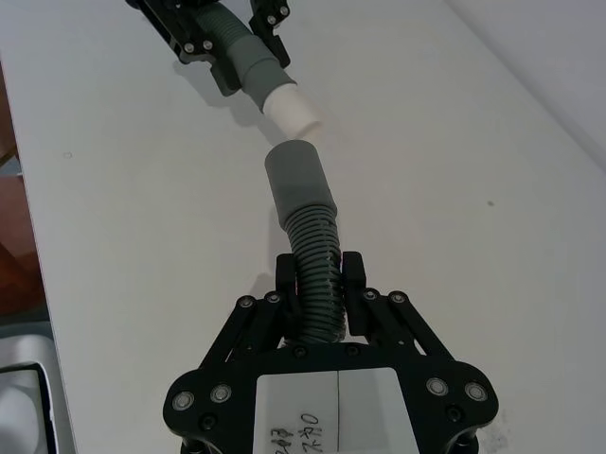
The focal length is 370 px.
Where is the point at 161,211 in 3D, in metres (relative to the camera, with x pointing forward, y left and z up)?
(0.258, 0.099, 0.011)

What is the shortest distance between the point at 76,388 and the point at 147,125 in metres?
0.19

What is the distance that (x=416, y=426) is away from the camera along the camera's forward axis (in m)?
0.10

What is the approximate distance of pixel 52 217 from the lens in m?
0.25

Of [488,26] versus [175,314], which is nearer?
[175,314]

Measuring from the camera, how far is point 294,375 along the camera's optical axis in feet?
0.36

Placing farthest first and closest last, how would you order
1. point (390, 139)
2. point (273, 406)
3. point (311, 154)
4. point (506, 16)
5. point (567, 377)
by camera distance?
1. point (506, 16)
2. point (390, 139)
3. point (567, 377)
4. point (311, 154)
5. point (273, 406)

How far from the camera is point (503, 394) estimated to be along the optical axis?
234mm

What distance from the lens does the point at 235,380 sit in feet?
0.36

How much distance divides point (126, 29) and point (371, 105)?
23.0cm

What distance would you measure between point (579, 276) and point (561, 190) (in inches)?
3.12

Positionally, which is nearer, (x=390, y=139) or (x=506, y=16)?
(x=390, y=139)

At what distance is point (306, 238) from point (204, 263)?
4.06 inches

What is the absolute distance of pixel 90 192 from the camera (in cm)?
25.7

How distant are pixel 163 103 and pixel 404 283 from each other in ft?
0.77

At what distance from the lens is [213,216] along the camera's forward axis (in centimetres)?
26.1

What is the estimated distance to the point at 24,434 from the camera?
0.52m

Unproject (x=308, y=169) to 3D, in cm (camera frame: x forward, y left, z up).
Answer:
(18.0, -0.2, 2.8)

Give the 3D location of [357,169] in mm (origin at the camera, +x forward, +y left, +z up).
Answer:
(297, -42, 46)

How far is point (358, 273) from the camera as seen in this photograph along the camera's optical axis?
16.0 cm

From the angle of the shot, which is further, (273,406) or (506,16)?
(506,16)

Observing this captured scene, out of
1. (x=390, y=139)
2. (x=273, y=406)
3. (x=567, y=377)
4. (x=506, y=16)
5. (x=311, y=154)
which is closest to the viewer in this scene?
(x=273, y=406)

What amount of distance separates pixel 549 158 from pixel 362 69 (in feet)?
0.62
